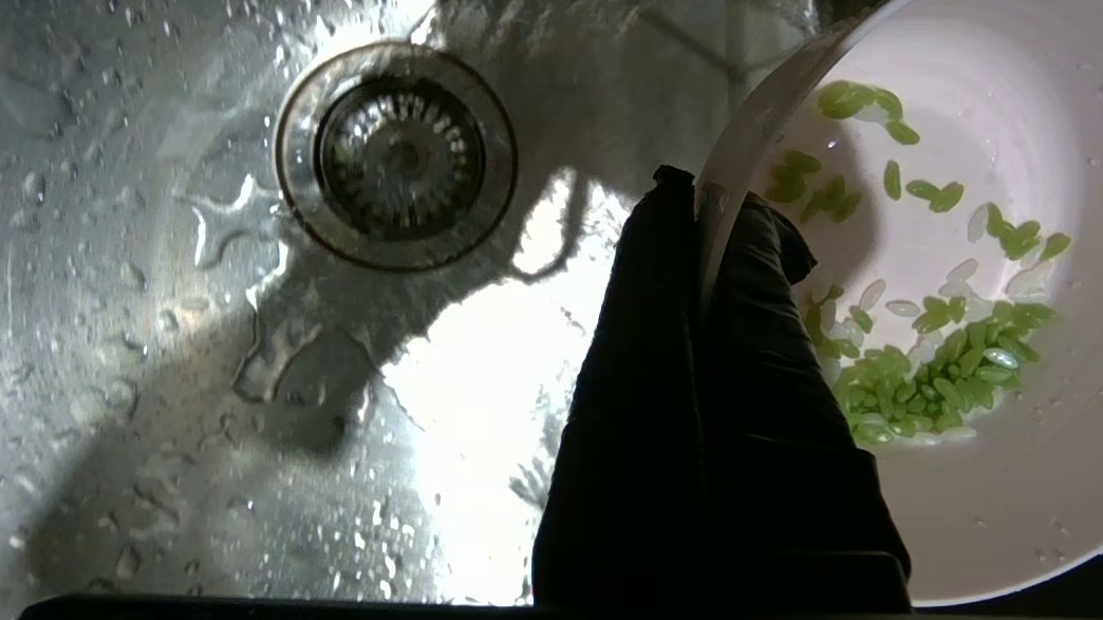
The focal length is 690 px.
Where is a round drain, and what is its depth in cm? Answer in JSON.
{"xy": [395, 144], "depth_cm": 35.1}
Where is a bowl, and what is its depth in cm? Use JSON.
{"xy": [1085, 59], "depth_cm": 14.2}
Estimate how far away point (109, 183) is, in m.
0.32
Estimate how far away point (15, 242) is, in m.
0.31
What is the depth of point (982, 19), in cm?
14.2
